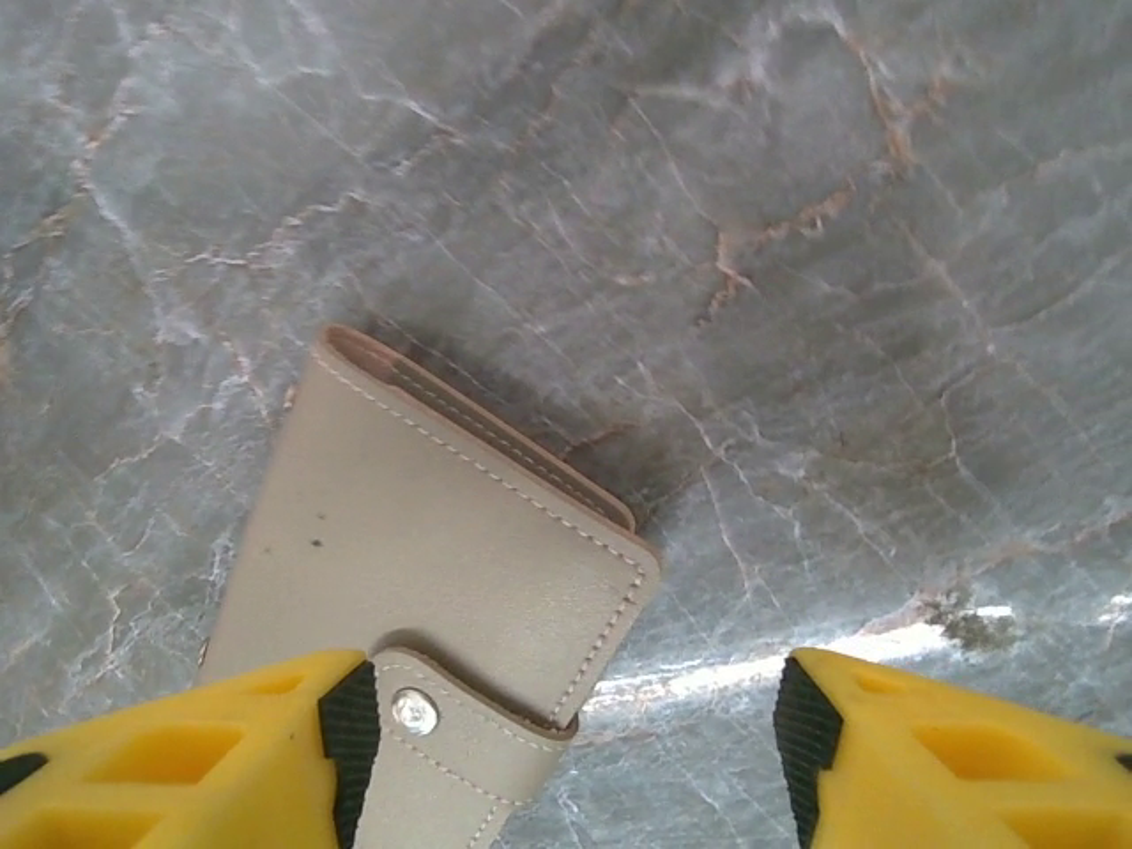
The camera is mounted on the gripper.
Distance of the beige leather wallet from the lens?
about 0.125 m

